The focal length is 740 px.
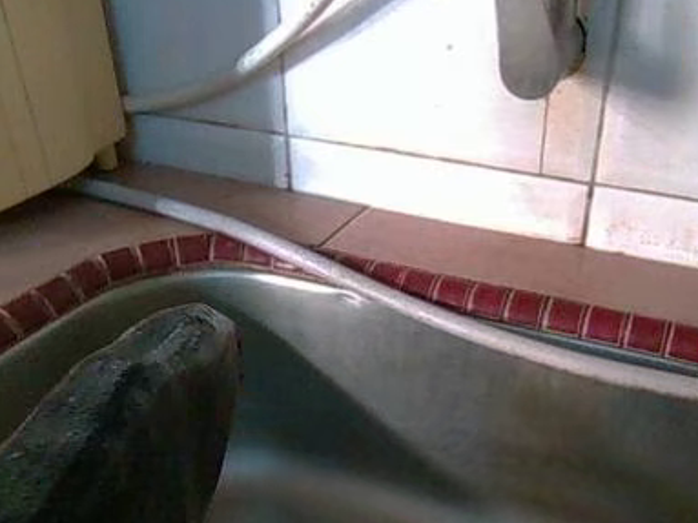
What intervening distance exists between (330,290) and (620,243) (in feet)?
0.540

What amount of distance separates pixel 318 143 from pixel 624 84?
0.613 ft

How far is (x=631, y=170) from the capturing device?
38.2 centimetres

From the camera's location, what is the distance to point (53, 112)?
0.434m

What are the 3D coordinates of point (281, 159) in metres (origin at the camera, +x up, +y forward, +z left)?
(0.066, 0.479, 0.043)

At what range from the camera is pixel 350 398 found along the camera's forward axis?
41.8 centimetres

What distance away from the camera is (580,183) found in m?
0.398

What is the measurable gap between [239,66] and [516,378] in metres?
0.246

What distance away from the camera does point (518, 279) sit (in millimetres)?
378

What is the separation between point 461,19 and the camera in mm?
390

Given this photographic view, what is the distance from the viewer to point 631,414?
0.328 meters

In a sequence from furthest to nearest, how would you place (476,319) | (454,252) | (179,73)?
(179,73) → (454,252) → (476,319)

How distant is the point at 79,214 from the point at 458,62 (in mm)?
242

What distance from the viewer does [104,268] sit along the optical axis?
40.3 cm

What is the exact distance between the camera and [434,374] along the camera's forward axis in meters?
0.382

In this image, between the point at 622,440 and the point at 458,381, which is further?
the point at 458,381

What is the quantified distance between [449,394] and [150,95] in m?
0.281

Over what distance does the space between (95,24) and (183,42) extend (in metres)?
0.052

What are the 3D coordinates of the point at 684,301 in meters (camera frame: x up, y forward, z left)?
(-0.020, 0.354, -0.169)

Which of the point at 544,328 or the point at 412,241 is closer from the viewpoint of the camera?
the point at 544,328

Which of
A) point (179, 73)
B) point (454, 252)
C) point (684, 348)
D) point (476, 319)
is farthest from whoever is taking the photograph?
point (179, 73)

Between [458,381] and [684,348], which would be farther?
[458,381]

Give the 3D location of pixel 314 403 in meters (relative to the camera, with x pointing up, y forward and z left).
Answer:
(-0.084, 0.431, 0.020)
